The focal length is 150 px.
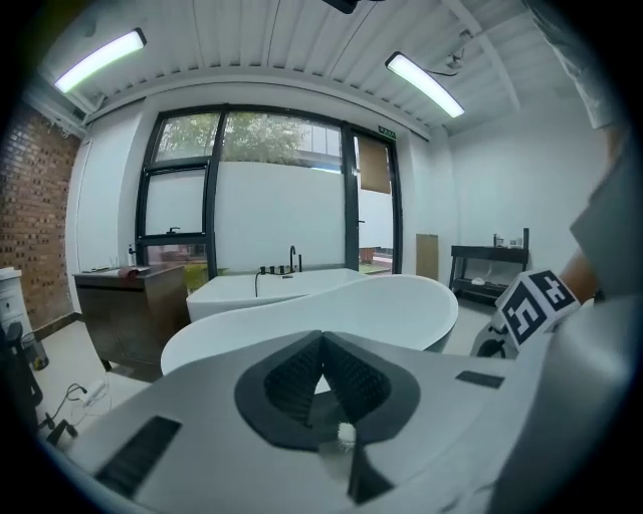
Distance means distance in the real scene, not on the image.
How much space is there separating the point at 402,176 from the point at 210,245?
335.7 cm

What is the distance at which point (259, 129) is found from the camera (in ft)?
5.59

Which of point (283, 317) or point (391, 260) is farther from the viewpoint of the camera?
point (391, 260)

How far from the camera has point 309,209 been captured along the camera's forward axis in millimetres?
2099

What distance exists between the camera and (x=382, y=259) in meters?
2.67

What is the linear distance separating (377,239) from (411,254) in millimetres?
699

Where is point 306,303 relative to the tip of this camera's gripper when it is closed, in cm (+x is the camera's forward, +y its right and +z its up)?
(81.7, -12.9, -24.8)

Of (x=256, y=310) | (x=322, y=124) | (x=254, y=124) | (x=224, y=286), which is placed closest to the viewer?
(x=256, y=310)

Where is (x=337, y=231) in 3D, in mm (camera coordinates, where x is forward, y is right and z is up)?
(2280, 170, 386)

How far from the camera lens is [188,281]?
59.77 inches

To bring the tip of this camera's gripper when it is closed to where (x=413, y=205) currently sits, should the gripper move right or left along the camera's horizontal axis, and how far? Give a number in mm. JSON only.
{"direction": "right", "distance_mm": 1564}

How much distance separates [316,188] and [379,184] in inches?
47.50

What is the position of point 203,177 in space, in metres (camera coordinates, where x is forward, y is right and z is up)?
(1.493, -1.580, 1.026)

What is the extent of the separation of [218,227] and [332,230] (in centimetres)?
157.1

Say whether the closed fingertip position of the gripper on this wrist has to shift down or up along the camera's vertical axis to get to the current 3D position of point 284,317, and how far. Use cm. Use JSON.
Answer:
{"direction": "down", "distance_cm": 32.0}

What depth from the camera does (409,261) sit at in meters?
2.57

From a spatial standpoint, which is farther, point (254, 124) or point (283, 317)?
point (254, 124)

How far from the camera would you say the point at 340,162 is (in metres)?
2.22

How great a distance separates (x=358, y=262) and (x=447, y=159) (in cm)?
279.1

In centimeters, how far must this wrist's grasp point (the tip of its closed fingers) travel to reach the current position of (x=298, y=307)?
85.9

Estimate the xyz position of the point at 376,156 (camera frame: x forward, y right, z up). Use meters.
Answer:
(2.437, 0.939, 1.884)

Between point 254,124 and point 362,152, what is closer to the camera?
point 254,124

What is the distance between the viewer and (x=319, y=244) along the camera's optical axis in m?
2.19

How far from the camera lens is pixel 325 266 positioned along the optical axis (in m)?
2.24

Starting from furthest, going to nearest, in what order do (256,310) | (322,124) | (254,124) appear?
(322,124)
(254,124)
(256,310)

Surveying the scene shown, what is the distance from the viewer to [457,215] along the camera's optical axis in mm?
2253

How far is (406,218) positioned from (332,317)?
2455 millimetres
